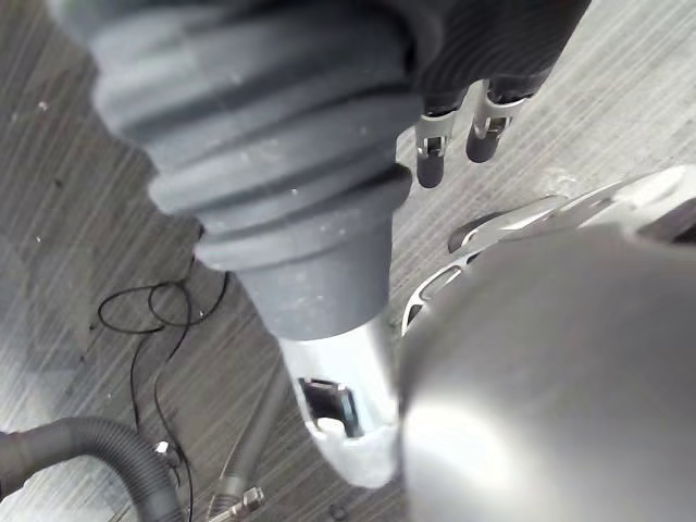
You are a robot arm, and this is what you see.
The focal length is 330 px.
**Answer this for the image: point x=417, y=408 closer to the camera than point x=94, y=44?**
No

**Answer this for the image: point x=522, y=231 closer to the camera than point x=90, y=191?**
Yes

**Answer this for the image: point x=476, y=222 closer to the camera than point x=630, y=189?**
No

